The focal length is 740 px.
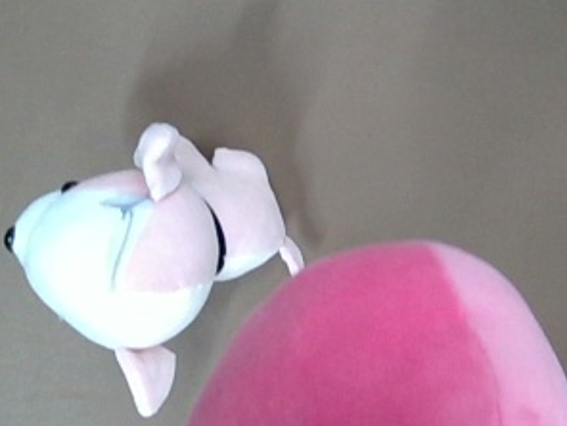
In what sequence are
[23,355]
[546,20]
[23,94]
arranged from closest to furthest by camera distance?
1. [546,20]
2. [23,94]
3. [23,355]

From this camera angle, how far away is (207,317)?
0.605 m

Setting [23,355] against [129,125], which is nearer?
[129,125]

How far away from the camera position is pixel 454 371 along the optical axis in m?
0.195

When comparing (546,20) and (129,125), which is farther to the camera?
(129,125)

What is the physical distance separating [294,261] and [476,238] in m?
0.149

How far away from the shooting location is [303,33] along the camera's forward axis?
0.535 meters

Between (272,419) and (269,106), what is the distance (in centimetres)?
37.2

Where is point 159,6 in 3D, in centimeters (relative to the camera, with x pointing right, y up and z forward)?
(-8.4, 14.3, 53.4)

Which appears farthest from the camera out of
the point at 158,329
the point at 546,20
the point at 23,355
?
the point at 23,355

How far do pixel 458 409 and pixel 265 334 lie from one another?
7.1 cm

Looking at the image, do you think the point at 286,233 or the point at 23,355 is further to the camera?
the point at 23,355

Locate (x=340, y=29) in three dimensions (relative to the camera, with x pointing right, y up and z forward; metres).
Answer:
(0.041, 0.131, 0.533)

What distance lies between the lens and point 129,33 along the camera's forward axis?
0.541 meters

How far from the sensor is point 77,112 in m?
0.561

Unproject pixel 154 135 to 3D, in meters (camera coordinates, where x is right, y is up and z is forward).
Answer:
(-0.069, 0.042, 0.419)

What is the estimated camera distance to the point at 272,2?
52.9cm

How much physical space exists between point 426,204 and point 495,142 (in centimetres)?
7.1

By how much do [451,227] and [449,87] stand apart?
111 mm

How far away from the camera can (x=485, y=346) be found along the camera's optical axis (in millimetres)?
200

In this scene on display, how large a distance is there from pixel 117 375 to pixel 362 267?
0.440 metres

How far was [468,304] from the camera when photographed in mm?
213

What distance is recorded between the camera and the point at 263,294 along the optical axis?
59.6 cm
